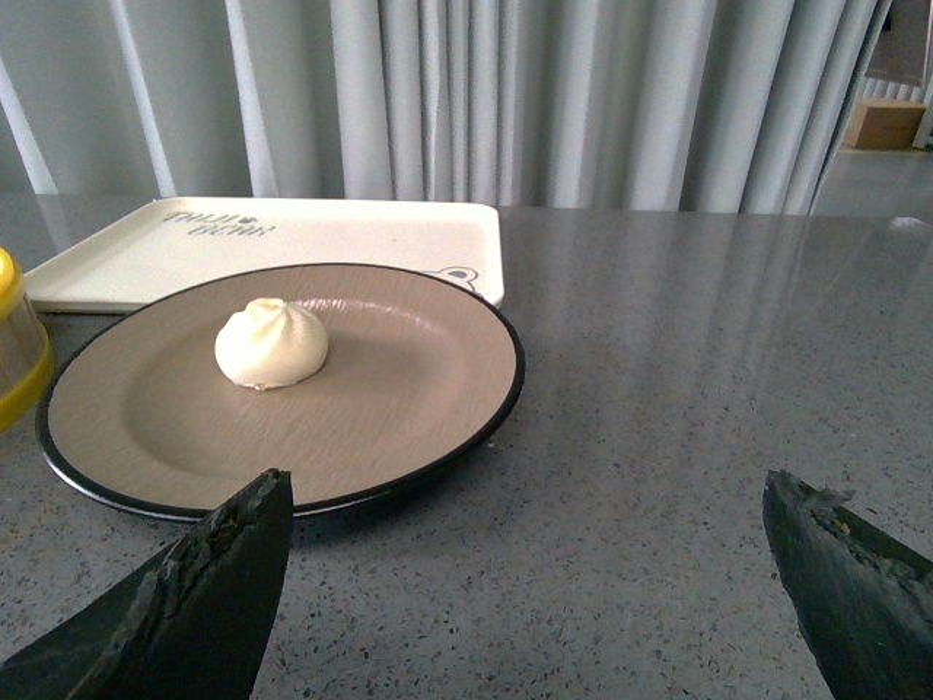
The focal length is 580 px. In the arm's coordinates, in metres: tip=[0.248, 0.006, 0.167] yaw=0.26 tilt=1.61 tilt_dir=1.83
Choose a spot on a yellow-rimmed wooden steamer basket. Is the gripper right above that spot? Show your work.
Yellow-rimmed wooden steamer basket: at (26, 365)
Where the gripper would land: below the picture
Gap right in the picture: about -0.261 m
Gap up in the picture: about 0.207 m
Picture right, in the arm's axes = (cos(yaw), sin(yaw)) = (cos(0.26), sin(0.26)) = (0.966, 0.257)
Picture up, in the arm's axes = (-sin(yaw), cos(yaw)) = (-0.257, 0.966)
Move = gap right * picture right + gap up * picture up = -0.261 * (0.966, 0.257) + 0.207 * (-0.257, 0.966) = (-0.305, 0.133) m
New position = tip + move = (0.248, 0.006) + (-0.305, 0.133) = (-0.057, 0.139) m
Length of the move = sqrt((-0.305)^2 + 0.133^2) = 0.333 m
Lined up (within 0.02 m)? 0.333 >= 0.02, so no
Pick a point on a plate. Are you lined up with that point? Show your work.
Plate: at (143, 426)
Where the gripper would land: below the picture
Gap right in the picture: about -0.158 m
Gap up in the picture: about 0.139 m
Picture right, in the arm's axes = (cos(yaw), sin(yaw)) = (cos(0.26), sin(0.26)) = (0.966, 0.257)
Picture up, in the arm's axes = (-sin(yaw), cos(yaw)) = (-0.257, 0.966)
Move = gap right * picture right + gap up * picture up = -0.158 * (0.966, 0.257) + 0.139 * (-0.257, 0.966) = (-0.188, 0.094) m
New position = tip + move = (0.248, 0.006) + (-0.188, 0.094) = (0.060, 0.100) m
Length of the move = sqrt((-0.188)^2 + 0.094^2) = 0.210 m
Lined up (within 0.02 m)? 0.210 >= 0.02, so no
